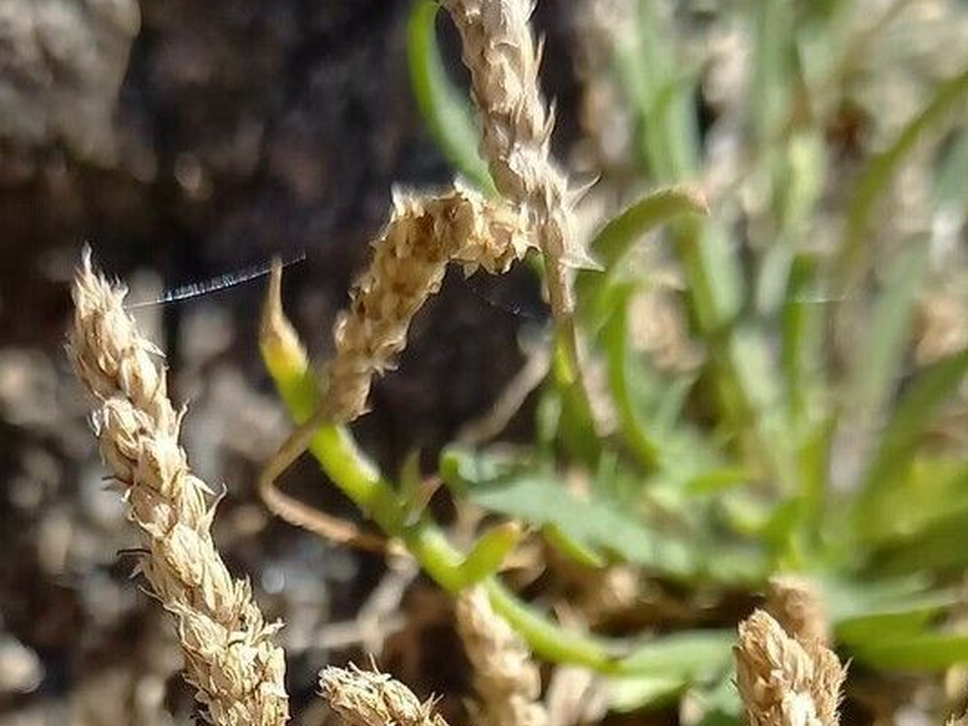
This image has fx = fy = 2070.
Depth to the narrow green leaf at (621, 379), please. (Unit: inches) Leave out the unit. 6.3
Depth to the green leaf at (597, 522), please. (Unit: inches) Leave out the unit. 6.2
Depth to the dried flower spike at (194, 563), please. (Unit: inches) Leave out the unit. 4.9
